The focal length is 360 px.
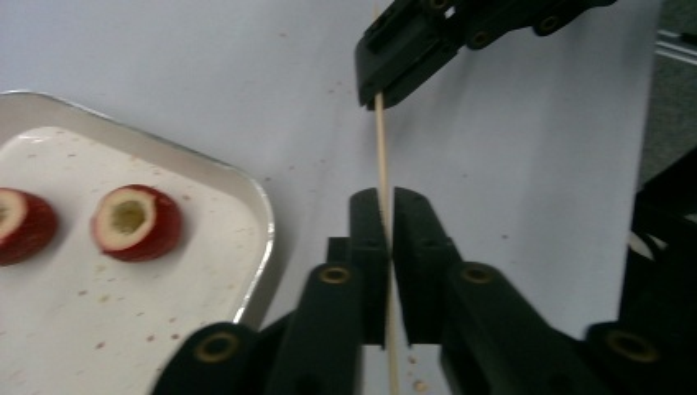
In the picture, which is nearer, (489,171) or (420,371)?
(420,371)

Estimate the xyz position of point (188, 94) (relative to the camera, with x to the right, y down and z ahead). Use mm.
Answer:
(-81, -52, 179)

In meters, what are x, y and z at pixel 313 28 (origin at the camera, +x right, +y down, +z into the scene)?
(-0.019, -0.091, 0.192)

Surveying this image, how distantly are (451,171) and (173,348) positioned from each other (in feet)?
0.456

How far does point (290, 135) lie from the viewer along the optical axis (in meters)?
0.172

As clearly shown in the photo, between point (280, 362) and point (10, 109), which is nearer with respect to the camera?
point (280, 362)

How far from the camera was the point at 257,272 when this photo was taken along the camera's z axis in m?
0.135

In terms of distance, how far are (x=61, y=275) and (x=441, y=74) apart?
195 millimetres

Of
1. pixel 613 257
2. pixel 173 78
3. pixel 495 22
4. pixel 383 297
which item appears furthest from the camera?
pixel 173 78

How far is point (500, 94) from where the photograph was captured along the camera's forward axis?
180mm

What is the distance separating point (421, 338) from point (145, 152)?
145 mm

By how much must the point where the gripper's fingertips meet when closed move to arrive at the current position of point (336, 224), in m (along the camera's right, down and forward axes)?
(-0.015, 0.004, 0.044)

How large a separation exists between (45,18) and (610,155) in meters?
0.301

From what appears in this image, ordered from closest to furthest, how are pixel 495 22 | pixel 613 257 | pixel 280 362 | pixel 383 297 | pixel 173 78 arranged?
pixel 280 362 → pixel 383 297 → pixel 495 22 → pixel 613 257 → pixel 173 78

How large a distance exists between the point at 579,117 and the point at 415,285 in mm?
154

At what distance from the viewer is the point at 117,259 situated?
135 mm

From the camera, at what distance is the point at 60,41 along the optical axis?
0.616ft

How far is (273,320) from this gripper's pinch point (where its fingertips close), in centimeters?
6.6

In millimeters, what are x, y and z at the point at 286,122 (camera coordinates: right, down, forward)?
(-30, -37, 174)

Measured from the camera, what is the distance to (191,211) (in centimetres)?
15.6

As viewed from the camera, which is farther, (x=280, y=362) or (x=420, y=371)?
(x=420, y=371)

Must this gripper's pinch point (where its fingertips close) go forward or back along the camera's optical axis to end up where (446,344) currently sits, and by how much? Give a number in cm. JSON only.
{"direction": "back", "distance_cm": 4.2}

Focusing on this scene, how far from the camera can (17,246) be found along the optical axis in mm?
135

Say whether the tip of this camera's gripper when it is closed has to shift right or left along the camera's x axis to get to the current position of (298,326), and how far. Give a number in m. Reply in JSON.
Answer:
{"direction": "left", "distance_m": 0.018}

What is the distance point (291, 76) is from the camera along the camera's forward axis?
0.182 meters

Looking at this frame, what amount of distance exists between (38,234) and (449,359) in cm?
16.0

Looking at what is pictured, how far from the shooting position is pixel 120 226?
5.35 inches
